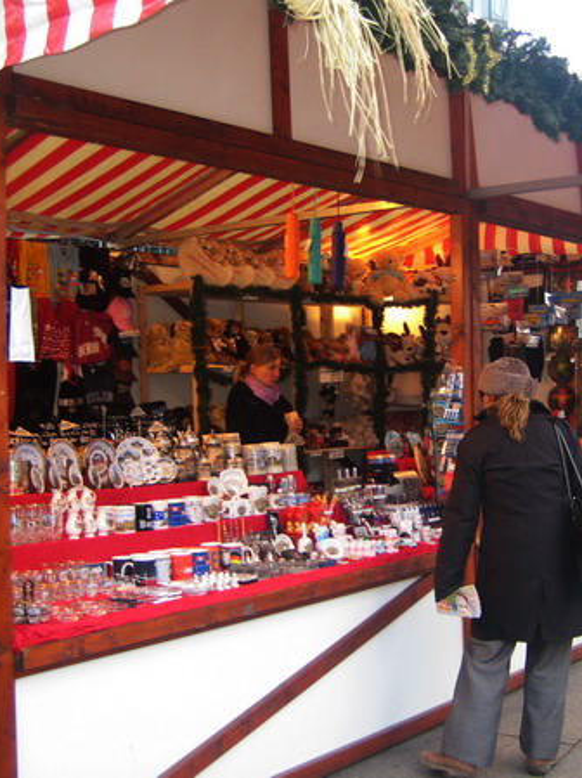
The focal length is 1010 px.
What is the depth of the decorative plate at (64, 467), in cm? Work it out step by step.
Endpoints: (64, 439), (64, 489)
True size ≈ 23.1 cm
Apparent size = 489 - 439 = 50 px
Distance = focal length · true size / apparent size = 1010 · 23.1 / 50 = 466.6 cm
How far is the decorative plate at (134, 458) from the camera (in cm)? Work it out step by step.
Endpoints: (136, 436), (136, 486)
True size ≈ 24.5 cm
Apparent size = 486 - 436 = 50 px
Distance = focal length · true size / apparent size = 1010 · 24.5 / 50 = 494.9 cm
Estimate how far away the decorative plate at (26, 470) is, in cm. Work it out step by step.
Endpoints: (27, 442), (27, 493)
True size ≈ 23.7 cm
Apparent size = 493 - 442 = 51 px
Distance = focal length · true size / apparent size = 1010 · 23.7 / 51 = 469.4 cm
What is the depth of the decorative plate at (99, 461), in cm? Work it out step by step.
Endpoints: (101, 439), (96, 488)
True size ≈ 24.0 cm
Apparent size = √((101 - 96)² + (488 - 439)²) = 49 px
Distance = focal length · true size / apparent size = 1010 · 24.0 / 49 = 494.7 cm
